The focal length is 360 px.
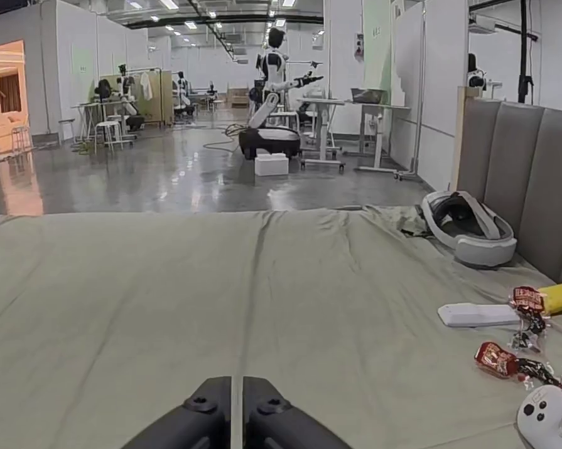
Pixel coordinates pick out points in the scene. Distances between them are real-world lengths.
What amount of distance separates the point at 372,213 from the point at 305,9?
7099 mm

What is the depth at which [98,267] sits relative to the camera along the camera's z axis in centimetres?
65.5

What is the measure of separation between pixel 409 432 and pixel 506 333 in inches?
10.82

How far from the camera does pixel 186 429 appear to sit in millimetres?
74

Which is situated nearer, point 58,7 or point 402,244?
point 402,244

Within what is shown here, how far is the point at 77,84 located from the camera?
6.01m

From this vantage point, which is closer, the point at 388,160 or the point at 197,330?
the point at 197,330

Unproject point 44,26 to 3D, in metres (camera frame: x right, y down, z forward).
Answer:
(-4.454, -3.950, 5.213)

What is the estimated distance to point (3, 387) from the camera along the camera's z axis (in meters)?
0.33

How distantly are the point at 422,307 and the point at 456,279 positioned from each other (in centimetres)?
14.1

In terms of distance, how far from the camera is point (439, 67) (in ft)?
8.77

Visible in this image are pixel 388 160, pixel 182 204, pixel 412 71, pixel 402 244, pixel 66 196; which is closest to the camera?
pixel 402 244

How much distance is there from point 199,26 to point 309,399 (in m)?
7.61

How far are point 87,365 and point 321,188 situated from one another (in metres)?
2.85

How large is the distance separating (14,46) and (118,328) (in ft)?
26.05

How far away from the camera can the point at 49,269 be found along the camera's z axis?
0.63 m

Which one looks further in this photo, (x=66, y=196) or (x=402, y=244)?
(x=66, y=196)

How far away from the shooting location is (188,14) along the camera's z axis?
6.54m

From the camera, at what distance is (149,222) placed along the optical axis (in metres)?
0.90

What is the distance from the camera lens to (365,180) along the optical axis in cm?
348.1

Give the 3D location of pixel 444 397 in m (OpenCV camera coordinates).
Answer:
(0.210, 0.212, 0.387)

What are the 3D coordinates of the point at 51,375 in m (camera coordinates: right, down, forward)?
(-0.294, 0.198, 0.371)

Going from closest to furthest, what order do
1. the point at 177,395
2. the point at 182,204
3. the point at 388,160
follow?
1. the point at 177,395
2. the point at 182,204
3. the point at 388,160
